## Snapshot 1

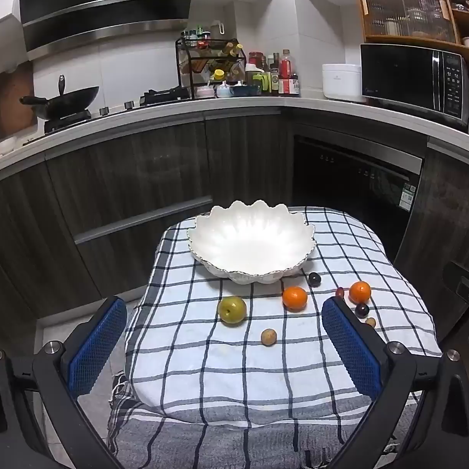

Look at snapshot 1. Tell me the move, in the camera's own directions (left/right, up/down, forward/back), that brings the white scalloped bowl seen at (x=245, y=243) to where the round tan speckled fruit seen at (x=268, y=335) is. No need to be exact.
right: 0.02 m; down: 0.13 m; back: 0.24 m

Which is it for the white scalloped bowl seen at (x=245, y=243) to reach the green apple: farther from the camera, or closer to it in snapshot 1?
closer

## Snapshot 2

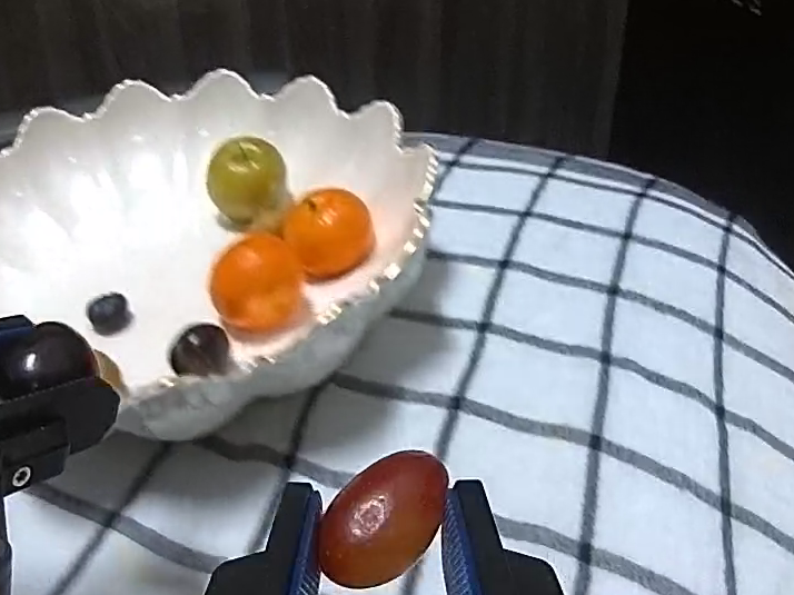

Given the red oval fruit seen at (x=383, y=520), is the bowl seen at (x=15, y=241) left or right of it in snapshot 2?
left

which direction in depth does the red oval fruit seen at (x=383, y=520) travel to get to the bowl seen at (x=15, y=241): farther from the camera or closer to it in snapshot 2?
farther

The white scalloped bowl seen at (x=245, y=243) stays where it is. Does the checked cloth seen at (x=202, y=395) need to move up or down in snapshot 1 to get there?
up

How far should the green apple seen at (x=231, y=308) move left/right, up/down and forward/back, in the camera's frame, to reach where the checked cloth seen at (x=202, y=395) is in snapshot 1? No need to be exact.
left: 0.04 m; down: 0.10 m; back: 0.10 m

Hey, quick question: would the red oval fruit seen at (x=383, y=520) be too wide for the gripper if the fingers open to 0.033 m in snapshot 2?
no

